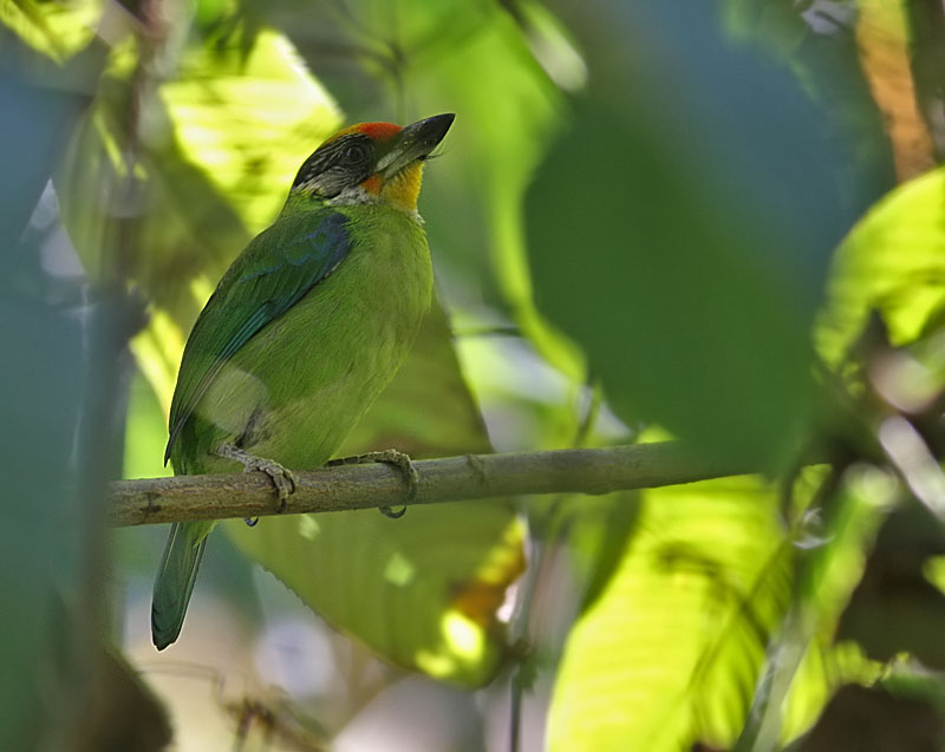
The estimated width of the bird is 7.4 cm.
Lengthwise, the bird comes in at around 22.5 cm.
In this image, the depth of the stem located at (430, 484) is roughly 56.7 cm.
